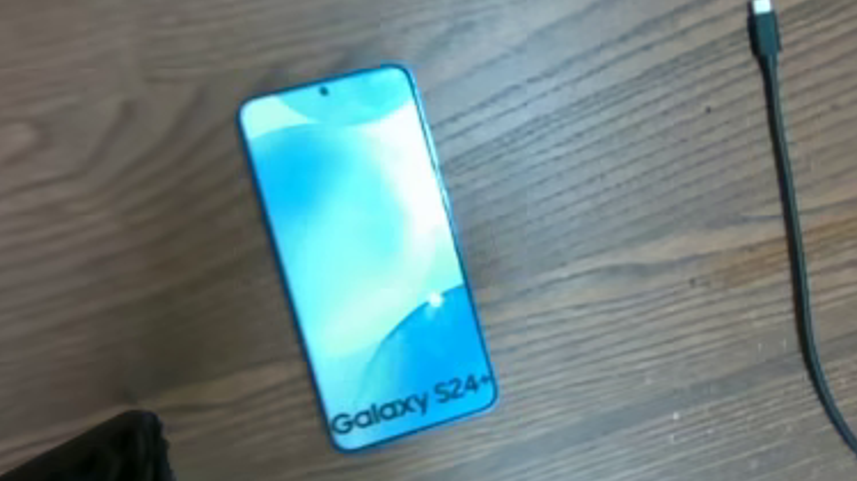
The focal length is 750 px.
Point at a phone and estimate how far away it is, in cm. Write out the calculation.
Position in the image: (335, 133)
Opposite edges: (320, 82), (417, 428)
Apparent size = sqrt((417 - 320)^2 + (428 - 82)^2) = 359 px
Real size: about 15.5 cm
Distance from the camera = focal length * real size / apparent size = 750 * 15.5 / 359 = 32.4 cm
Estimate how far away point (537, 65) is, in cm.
34.0
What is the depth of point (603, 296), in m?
0.348
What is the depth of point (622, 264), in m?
0.349
